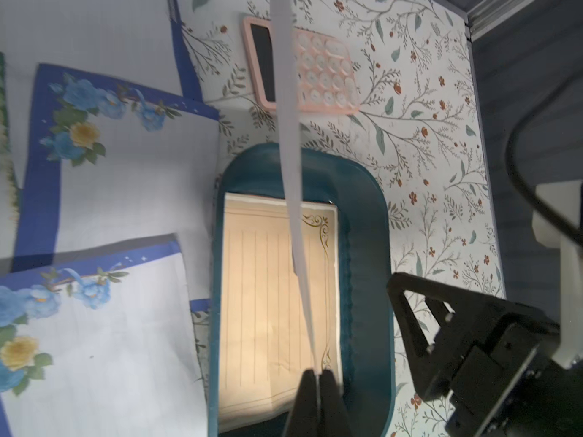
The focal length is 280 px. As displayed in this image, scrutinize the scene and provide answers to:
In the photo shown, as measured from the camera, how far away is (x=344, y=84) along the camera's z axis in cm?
33.9

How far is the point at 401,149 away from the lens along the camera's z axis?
1.272ft

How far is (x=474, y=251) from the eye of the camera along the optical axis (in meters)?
0.441

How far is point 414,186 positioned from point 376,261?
17.3cm

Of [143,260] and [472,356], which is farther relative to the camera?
[143,260]

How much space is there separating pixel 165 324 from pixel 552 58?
68.9 cm

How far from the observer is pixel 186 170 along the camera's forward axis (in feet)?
0.810

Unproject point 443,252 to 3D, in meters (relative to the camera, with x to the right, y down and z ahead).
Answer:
(0.226, 0.048, 0.403)

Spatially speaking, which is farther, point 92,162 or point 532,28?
point 532,28

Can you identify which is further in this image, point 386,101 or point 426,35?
point 426,35

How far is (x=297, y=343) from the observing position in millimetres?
275

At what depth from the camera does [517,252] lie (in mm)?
516

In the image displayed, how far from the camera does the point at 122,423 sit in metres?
0.207

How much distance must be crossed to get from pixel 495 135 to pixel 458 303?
551 mm

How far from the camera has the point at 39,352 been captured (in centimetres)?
19.4

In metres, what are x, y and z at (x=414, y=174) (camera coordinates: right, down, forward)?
(0.178, -0.059, 0.395)

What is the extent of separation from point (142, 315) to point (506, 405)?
23.3cm

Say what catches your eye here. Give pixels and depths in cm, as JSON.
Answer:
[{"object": "blue box", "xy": [371, 242], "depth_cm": 28.0}]
